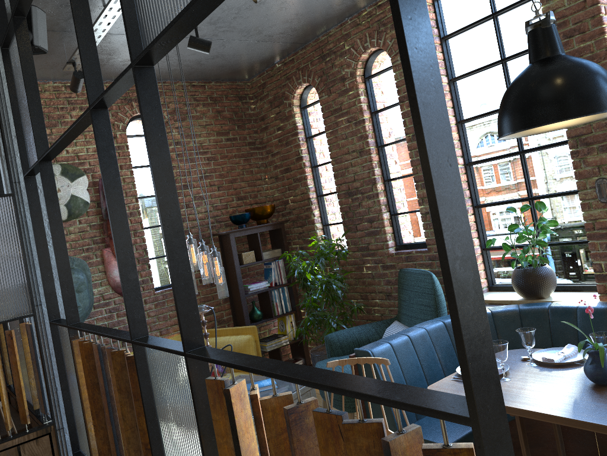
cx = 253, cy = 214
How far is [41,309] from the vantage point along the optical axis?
121 inches

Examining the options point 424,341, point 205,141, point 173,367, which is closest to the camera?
point 173,367

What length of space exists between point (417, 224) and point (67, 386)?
3.18 meters

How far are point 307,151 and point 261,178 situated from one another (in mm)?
716

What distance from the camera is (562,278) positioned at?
3698 millimetres

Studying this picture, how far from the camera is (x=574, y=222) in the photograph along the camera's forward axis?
3.58 m

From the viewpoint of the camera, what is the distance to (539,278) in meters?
3.52

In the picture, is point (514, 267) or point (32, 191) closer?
point (32, 191)

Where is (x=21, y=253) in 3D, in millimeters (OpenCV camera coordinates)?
(-1263, 210, 2842)

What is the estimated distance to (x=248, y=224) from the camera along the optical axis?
5769 mm

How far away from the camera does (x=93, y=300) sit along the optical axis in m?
4.69

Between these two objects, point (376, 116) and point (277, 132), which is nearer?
point (376, 116)

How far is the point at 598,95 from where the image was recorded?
212 cm

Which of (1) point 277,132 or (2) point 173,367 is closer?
(2) point 173,367

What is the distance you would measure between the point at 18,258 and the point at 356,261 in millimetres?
3104

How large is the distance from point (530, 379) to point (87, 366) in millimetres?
2138

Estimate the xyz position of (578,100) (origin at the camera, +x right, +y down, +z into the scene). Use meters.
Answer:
(1.32, -0.46, 2.12)

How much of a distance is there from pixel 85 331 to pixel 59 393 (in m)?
1.50

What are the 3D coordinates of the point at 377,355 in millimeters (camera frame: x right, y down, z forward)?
(735, 835, 3102)

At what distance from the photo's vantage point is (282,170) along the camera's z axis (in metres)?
5.70

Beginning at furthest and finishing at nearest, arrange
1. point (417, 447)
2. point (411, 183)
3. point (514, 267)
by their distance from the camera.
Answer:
point (411, 183), point (514, 267), point (417, 447)

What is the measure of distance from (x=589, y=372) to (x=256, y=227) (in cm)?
338

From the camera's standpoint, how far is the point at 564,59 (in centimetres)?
224
